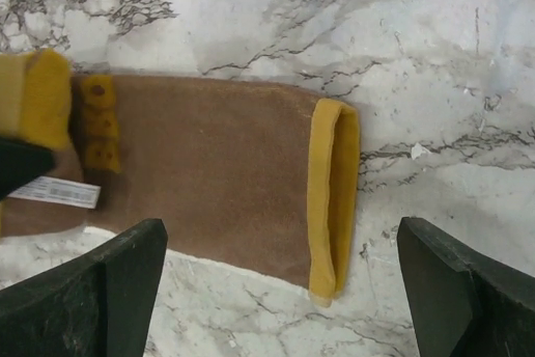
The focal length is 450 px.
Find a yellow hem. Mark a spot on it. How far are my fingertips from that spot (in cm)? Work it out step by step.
Where the fingertips would meet: at (282, 226), depth ≈ 14.9 cm
Yellow hem: at (332, 194), depth ≈ 25.4 cm
Ahead = object depth - fingertip depth = 25.4 - 14.9 = 10.5 cm
Right of the fingertips ≈ 2.3 cm
Down from the fingertips ≈ -0.5 cm
Straight-line distance = √(ahead² + right² + down²) = √(10.5² + 2.3² + (-0.5)²) = 10.8 cm
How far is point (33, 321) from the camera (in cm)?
7.4
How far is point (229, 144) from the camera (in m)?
0.286
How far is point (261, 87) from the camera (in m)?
0.269
